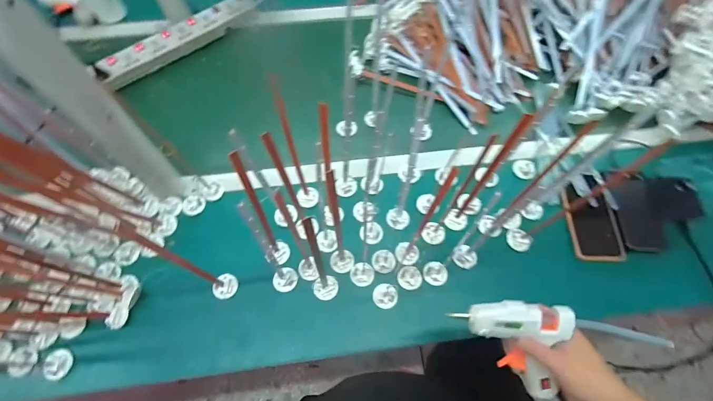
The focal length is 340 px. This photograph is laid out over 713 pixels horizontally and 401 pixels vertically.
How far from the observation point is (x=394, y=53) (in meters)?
0.729

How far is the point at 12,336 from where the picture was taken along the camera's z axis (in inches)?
20.02

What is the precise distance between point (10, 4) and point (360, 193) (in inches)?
19.02

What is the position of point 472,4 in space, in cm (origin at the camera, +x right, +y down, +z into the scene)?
(23.5, -39.8, 70.1)

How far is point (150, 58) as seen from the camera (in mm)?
723

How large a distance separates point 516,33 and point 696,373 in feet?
4.206

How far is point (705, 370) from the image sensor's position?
1141 mm

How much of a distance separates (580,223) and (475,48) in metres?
0.399

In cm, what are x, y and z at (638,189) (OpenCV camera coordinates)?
(50.3, -1.9, 61.5)

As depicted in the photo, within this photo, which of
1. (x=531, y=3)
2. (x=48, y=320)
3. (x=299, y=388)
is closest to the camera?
(x=48, y=320)

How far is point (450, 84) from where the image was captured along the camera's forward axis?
0.702m

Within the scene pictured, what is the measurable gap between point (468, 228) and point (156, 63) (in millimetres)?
720

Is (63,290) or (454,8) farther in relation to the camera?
(454,8)

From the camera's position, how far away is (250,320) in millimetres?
558

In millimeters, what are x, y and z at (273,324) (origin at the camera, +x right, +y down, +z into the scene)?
(-133, 199, 555)

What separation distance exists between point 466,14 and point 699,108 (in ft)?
1.500

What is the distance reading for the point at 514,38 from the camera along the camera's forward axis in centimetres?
73.1

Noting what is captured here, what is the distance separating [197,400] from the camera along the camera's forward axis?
1102 mm

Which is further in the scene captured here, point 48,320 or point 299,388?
point 299,388

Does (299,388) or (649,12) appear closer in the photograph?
(649,12)

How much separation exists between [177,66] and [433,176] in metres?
0.603

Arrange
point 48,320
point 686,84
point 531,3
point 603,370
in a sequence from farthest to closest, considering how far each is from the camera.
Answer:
1. point 531,3
2. point 686,84
3. point 48,320
4. point 603,370

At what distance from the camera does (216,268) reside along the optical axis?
584 mm
